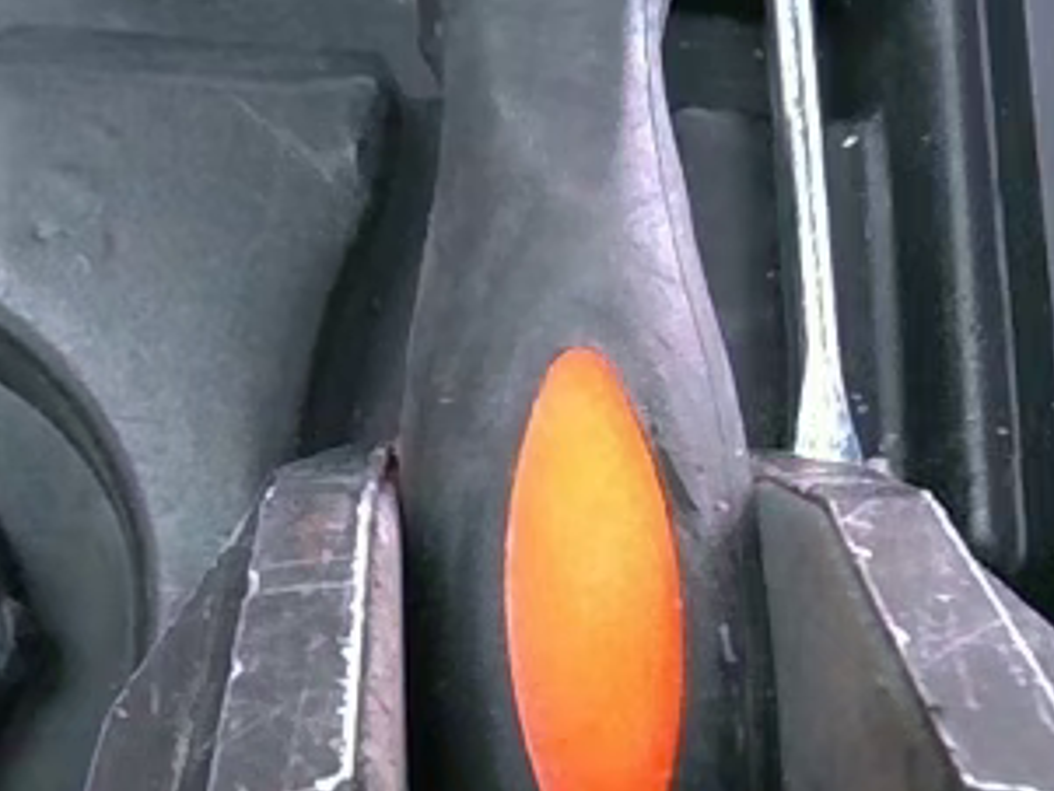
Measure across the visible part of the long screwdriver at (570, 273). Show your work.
Physical size: about 1.8 cm
Edge pixels: (422, 275), (699, 272)
Size in the image = sqrt((699 - 422)^2 + (275 - 272)^2) = 277 px
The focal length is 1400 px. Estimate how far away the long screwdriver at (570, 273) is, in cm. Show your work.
Depth = focal length * physical size / size in the image = 1400 * 1.8 / 277 = 9.1 cm
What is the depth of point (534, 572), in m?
0.080
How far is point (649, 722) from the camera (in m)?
0.077
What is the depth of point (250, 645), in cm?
6.8
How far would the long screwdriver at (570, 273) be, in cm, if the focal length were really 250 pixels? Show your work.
Depth = focal length * physical size / size in the image = 250 * 1.8 / 277 = 1.6 cm
